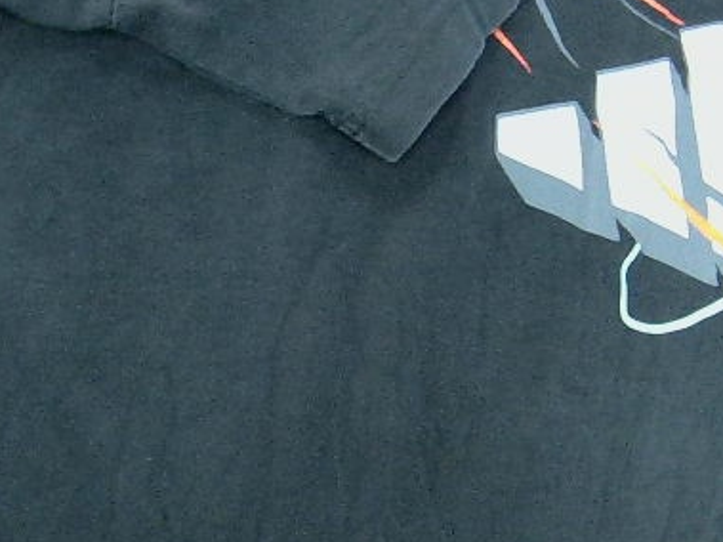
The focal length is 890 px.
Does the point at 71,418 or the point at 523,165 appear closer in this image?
the point at 71,418

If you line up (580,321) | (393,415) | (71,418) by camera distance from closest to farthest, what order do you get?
(71,418)
(393,415)
(580,321)

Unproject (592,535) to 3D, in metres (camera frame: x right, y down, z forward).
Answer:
(0.093, 0.107, 0.357)

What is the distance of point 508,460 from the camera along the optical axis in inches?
13.91

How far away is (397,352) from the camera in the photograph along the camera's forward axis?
350mm

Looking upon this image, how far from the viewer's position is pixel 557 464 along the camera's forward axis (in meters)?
0.359

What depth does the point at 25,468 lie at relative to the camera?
0.300 meters

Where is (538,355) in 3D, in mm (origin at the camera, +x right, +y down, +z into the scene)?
(73, 35, 368)

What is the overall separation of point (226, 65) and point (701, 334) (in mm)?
231

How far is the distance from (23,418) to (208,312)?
76 mm

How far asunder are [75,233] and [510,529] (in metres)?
0.202

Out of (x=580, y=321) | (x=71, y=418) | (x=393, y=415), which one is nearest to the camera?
(x=71, y=418)

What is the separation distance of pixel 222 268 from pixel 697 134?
0.740 ft

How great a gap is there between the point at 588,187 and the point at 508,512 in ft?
0.472

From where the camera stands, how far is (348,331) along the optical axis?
34.6 cm

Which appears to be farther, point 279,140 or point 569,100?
point 569,100

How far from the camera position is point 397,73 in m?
0.365

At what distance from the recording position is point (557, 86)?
398 millimetres

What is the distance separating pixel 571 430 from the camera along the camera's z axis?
36.4 cm

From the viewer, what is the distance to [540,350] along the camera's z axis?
14.51 inches

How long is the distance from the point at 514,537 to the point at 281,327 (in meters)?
0.123

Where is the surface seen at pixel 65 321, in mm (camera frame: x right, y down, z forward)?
(-107, 18, 316)
